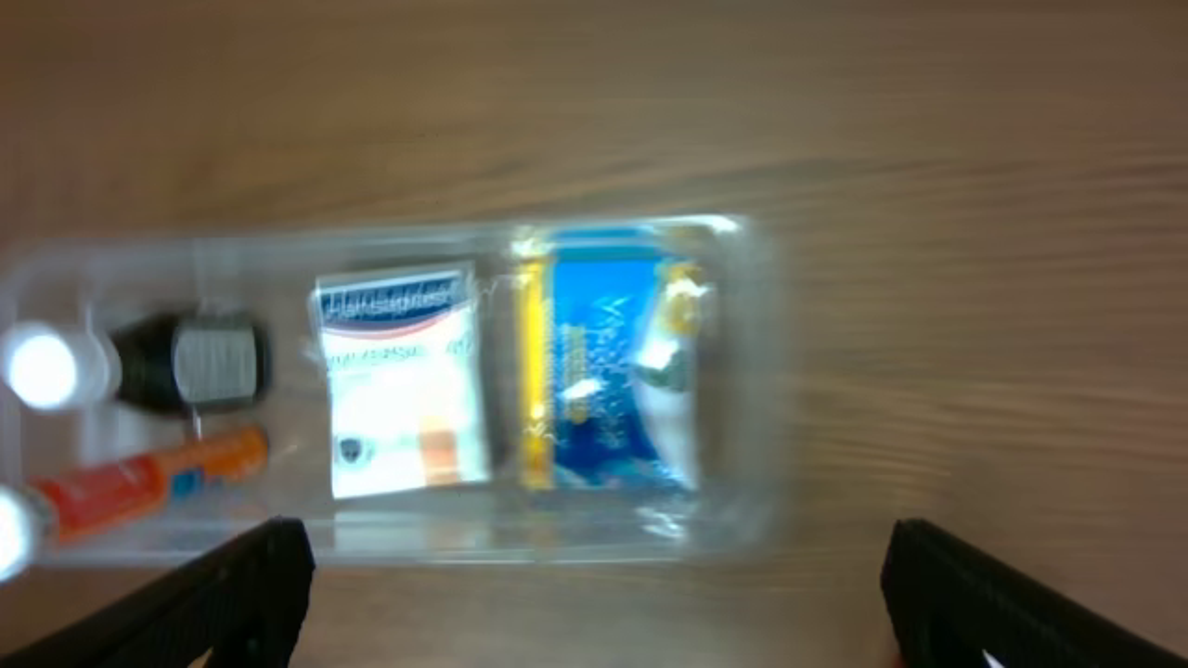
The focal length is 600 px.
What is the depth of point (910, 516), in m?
0.32
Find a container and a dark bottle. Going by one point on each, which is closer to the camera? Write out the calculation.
Container: pixel (80, 284), depth: about 34.5 cm
Dark bottle: pixel (182, 364), depth: about 27.3 cm
Comparison: 27.3 < 34.5
Closer: dark bottle
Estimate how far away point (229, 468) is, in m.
0.30
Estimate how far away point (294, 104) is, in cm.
33.9
